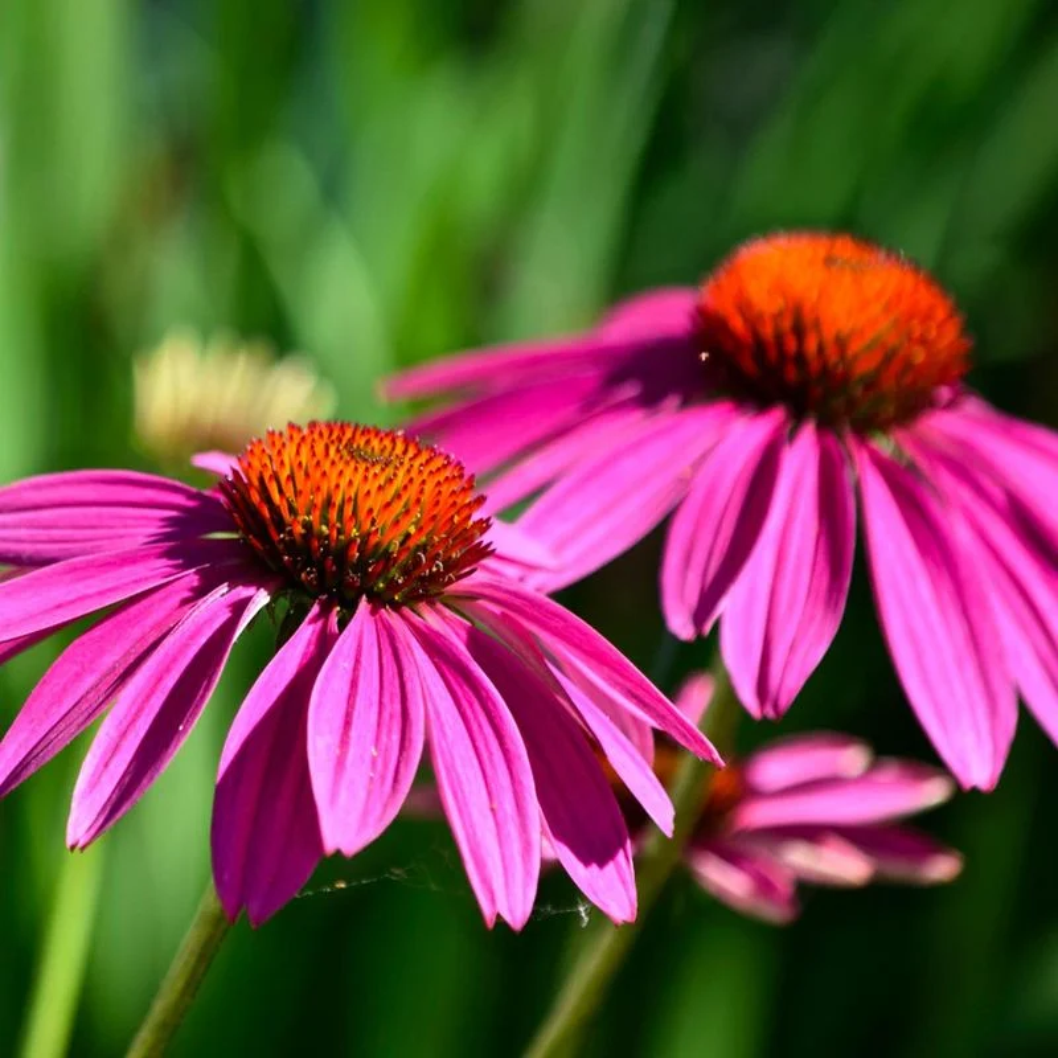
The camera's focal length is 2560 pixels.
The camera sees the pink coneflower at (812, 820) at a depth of 0.317 m.
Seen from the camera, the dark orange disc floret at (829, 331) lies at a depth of 0.318 m.
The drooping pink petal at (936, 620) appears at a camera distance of 0.280 m.
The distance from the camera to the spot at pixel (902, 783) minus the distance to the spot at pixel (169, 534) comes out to 0.058 m.
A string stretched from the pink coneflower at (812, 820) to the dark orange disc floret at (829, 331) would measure 0.061 m.
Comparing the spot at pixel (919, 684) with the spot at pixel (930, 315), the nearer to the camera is the spot at pixel (919, 684).
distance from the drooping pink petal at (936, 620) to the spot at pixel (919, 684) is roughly 0.011 m
